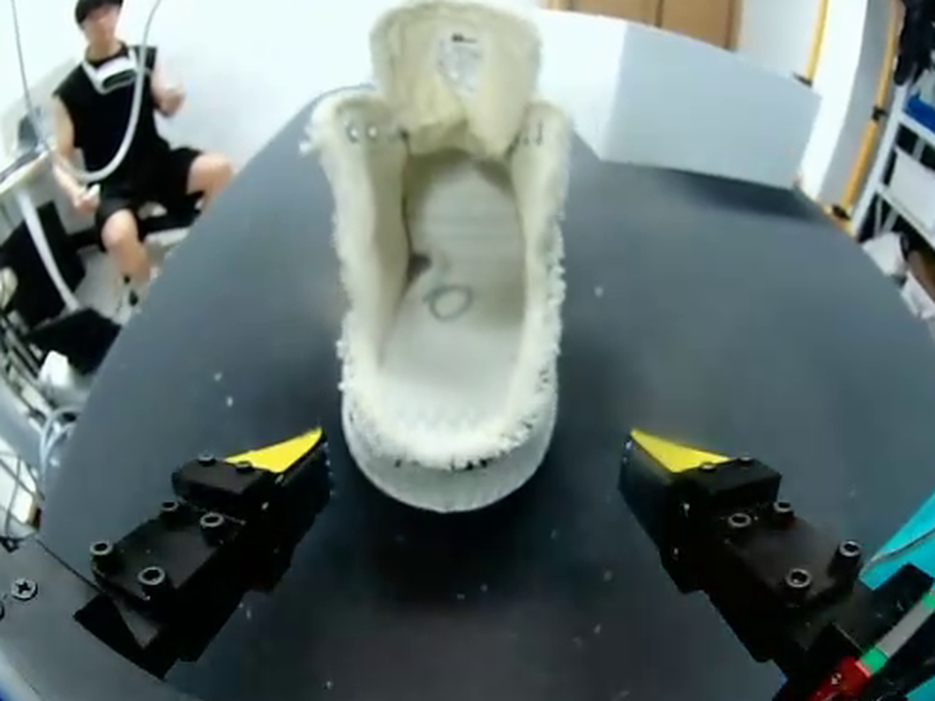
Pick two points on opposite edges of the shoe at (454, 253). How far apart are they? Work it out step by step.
Real size ≈ 7.4 cm
Edge pixels: (336, 253), (563, 253)
Size in the image = 563 - 336 = 227 px
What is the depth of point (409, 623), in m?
0.091
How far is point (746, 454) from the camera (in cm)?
13.5
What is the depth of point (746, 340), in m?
0.187
